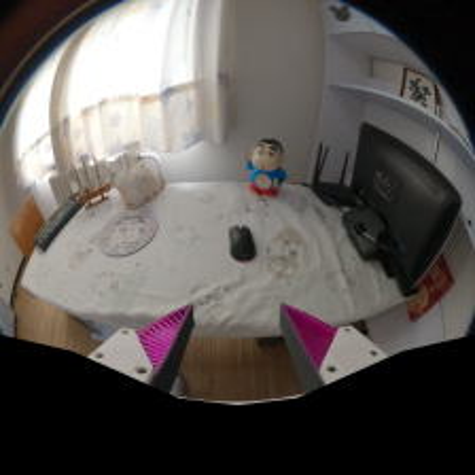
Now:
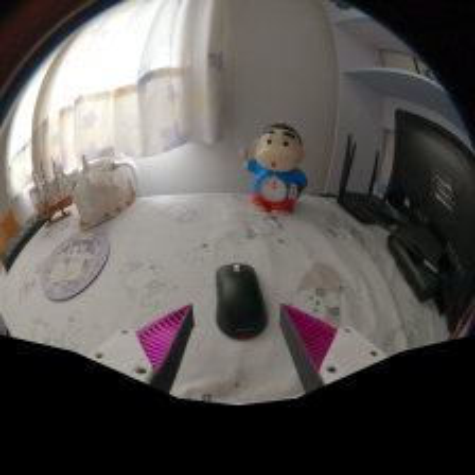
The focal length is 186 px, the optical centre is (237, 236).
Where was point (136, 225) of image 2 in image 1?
[173, 204]
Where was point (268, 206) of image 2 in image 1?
[259, 192]
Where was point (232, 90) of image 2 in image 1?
[235, 100]
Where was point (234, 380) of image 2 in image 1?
[239, 280]
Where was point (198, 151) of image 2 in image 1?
[208, 148]
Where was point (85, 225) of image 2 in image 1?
[131, 205]
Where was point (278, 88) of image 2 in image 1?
[272, 99]
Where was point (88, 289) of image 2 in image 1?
[148, 244]
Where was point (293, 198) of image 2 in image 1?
[276, 187]
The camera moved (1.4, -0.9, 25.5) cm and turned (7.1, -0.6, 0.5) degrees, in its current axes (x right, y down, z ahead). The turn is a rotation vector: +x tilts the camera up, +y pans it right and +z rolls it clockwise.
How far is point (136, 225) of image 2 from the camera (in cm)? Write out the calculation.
Match in image 1: (173, 204)
Lens distortion: too large to triangulate
Depth by eye ≈ 40.0 cm
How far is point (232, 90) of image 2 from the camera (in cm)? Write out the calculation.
Match in image 1: (235, 100)
Lens distortion: too large to triangulate
Depth by eye ≈ 53.1 cm
